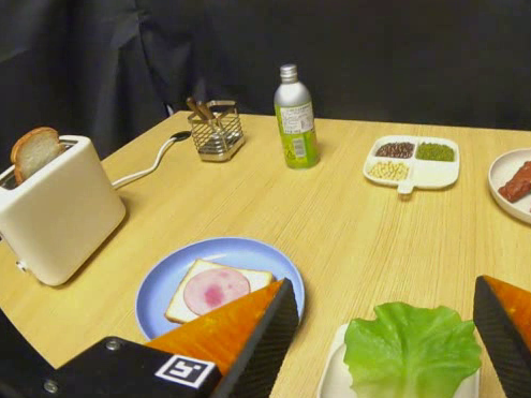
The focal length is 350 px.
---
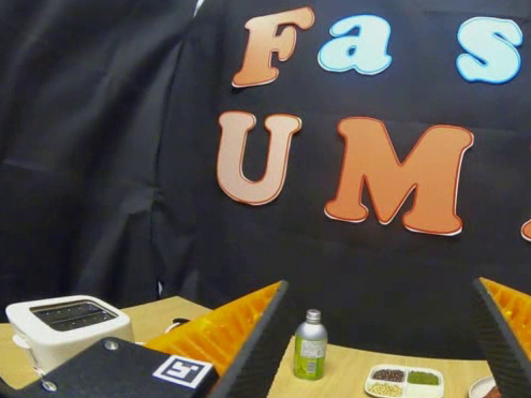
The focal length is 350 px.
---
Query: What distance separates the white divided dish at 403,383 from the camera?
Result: 595 mm
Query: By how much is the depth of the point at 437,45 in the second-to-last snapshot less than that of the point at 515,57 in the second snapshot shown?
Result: 102 mm
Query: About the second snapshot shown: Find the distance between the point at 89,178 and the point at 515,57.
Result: 1393 mm
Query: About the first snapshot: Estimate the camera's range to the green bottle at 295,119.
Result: 561 mm
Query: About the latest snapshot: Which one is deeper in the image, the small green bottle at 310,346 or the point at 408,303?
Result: The point at 408,303
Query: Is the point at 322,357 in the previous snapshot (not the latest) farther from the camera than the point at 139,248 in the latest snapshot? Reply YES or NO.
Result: NO
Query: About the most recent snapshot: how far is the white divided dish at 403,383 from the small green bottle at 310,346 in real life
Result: 213 mm
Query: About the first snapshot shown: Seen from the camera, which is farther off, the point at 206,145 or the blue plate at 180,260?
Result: The point at 206,145
